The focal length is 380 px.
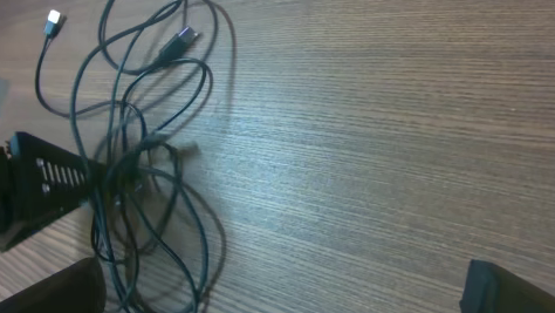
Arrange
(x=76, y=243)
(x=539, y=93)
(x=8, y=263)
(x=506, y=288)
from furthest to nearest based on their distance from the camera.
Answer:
(x=8, y=263) > (x=76, y=243) > (x=539, y=93) > (x=506, y=288)

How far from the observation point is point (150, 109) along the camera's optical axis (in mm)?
358

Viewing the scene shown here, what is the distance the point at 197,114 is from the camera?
328mm

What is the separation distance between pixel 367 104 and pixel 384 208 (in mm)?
70

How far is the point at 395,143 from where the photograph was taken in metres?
0.239

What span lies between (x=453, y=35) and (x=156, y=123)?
255 millimetres

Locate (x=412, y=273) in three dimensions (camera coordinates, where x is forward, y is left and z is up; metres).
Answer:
(0.218, -0.078, -0.067)

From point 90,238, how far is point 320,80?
0.832 feet

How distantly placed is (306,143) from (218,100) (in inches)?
3.69

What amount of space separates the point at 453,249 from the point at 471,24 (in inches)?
5.48

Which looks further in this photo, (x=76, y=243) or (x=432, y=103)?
(x=76, y=243)

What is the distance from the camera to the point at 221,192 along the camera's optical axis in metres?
0.296

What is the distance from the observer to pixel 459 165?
0.218m

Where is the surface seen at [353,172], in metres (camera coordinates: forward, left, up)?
(0.248, -0.050, -0.011)

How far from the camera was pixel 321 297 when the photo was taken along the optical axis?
240 millimetres

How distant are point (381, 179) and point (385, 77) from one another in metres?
0.069

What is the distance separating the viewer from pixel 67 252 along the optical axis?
0.368 metres

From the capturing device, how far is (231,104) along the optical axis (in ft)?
1.023

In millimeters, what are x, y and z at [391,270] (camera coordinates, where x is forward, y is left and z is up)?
(223, -67, -67)

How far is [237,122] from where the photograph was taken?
0.304 metres

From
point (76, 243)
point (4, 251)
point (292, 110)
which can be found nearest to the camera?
point (292, 110)

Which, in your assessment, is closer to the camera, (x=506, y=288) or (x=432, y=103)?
(x=506, y=288)

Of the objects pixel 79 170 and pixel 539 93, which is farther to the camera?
pixel 79 170
